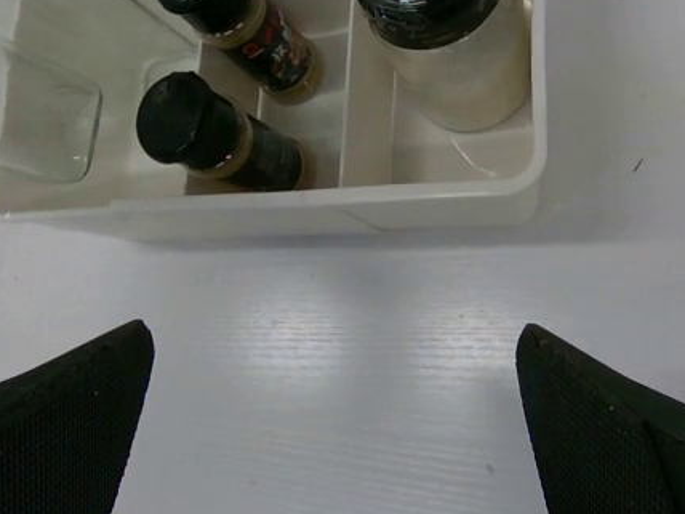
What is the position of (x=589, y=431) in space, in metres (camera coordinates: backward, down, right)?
(-0.101, 0.028, 0.040)

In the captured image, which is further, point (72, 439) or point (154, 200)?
point (154, 200)

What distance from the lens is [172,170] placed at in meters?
0.410

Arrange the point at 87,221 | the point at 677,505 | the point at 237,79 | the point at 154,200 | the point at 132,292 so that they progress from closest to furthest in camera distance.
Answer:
the point at 677,505 → the point at 154,200 → the point at 87,221 → the point at 237,79 → the point at 132,292

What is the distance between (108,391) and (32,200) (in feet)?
0.906

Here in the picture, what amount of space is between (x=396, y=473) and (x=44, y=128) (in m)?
0.279

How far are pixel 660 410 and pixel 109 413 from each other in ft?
0.327

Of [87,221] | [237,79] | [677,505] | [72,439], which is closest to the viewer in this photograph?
[677,505]

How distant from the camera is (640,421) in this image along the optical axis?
86mm

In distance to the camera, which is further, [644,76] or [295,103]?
[295,103]

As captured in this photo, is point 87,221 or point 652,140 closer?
point 652,140

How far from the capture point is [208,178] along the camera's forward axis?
1.001ft

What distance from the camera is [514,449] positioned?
0.973 ft

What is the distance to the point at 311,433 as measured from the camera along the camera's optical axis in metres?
0.341

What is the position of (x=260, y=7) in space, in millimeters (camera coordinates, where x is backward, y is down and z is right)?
(-305, -121, -40)

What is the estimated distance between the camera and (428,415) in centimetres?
31.6

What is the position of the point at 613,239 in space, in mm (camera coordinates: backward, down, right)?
(-295, -8, 129)

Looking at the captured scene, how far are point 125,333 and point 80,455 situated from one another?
0.100 ft

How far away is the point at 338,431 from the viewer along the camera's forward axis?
0.334 meters

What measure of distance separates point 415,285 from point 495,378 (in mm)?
63

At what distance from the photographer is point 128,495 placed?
382mm

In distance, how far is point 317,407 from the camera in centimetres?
34.2

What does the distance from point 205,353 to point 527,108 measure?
0.229 meters
